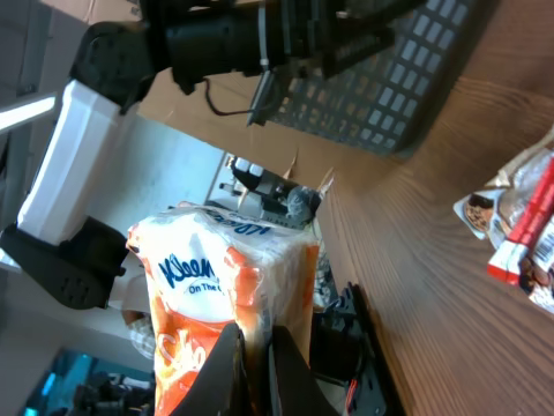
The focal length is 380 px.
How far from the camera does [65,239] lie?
0.41 meters

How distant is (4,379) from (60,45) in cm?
345.0

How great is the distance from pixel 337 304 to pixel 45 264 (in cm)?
43.7

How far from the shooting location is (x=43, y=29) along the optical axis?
2.51 m

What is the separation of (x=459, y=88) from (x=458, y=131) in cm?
8.5

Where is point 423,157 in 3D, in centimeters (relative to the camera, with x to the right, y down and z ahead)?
(23.3, -8.0, 60.6)

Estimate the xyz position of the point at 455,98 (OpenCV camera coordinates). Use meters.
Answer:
(0.273, -0.167, 0.581)

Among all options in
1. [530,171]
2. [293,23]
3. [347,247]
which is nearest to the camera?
[293,23]

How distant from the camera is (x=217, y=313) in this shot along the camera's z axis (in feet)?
0.34

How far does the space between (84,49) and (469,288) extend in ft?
1.47

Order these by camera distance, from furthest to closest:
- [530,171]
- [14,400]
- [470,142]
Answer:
[14,400] → [470,142] → [530,171]

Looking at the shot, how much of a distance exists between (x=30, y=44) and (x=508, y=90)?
3064 mm

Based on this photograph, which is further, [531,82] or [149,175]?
[149,175]

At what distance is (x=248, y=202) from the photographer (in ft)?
13.28

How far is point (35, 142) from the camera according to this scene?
3.17 m

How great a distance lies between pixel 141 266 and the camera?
438 millimetres

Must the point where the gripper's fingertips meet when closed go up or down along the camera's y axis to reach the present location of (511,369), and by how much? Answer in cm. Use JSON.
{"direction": "down", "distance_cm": 10.6}

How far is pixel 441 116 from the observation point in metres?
0.60

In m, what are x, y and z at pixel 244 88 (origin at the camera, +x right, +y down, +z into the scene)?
(-0.069, -0.250, 0.780)

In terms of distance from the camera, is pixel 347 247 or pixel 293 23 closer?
pixel 293 23

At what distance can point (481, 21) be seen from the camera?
0.57 meters

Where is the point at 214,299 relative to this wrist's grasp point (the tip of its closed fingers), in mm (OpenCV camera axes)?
(-14, -9, 9)

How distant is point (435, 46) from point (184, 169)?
3473 mm

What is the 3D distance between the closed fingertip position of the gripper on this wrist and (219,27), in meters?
0.29

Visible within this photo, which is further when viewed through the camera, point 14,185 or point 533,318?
point 14,185

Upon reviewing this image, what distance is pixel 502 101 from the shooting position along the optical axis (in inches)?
18.68

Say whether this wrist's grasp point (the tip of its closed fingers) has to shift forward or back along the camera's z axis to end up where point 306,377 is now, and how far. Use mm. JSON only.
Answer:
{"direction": "back", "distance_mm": 28}
